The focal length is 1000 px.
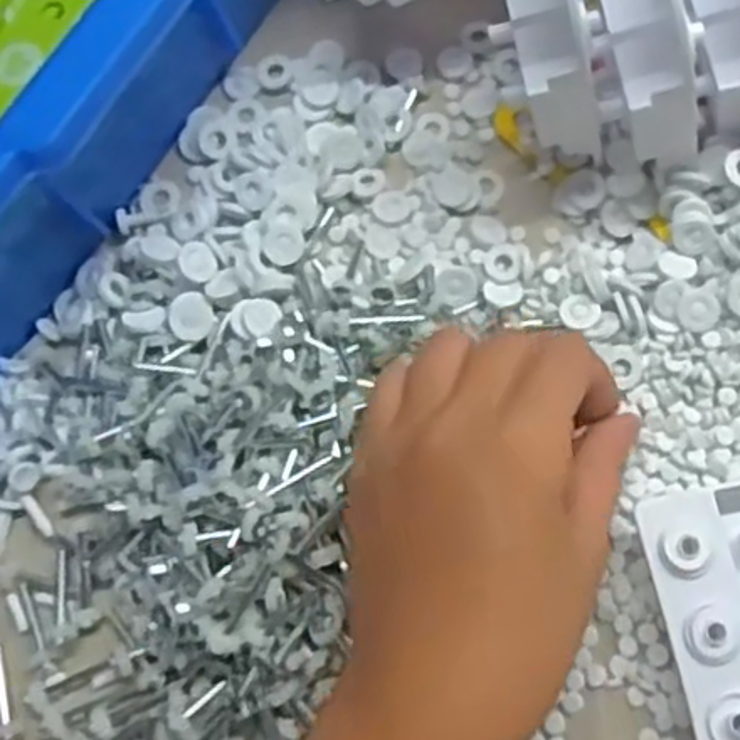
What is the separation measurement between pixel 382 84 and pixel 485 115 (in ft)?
0.15

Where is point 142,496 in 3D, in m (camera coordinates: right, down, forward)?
(-0.076, 0.042, 0.376)

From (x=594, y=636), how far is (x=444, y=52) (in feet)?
0.80

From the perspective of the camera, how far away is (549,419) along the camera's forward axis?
11.71 inches

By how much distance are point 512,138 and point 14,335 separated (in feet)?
0.68

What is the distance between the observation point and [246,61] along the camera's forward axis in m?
0.43

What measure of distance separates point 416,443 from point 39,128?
0.518 ft

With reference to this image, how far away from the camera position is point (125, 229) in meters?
0.42

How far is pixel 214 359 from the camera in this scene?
1.302 ft

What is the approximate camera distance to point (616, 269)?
38.7cm

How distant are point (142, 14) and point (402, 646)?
0.22 m

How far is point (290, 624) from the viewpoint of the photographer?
367mm

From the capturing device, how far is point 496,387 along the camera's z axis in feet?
0.99

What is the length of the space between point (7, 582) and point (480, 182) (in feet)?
0.76

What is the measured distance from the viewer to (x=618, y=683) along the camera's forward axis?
35.6 centimetres

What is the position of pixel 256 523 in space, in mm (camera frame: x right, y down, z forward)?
(-35, 50, 353)

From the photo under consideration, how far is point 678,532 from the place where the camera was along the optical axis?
0.33m

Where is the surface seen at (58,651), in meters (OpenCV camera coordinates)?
(-0.106, 0.097, 0.390)
